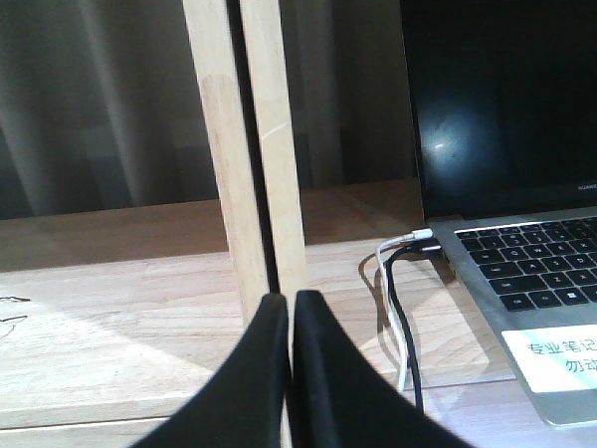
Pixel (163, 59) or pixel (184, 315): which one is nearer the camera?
pixel (184, 315)
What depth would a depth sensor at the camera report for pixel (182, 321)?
~15.8in
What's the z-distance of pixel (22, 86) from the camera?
~23.7in
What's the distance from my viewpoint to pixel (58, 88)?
~24.0in
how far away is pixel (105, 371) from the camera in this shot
~14.1in
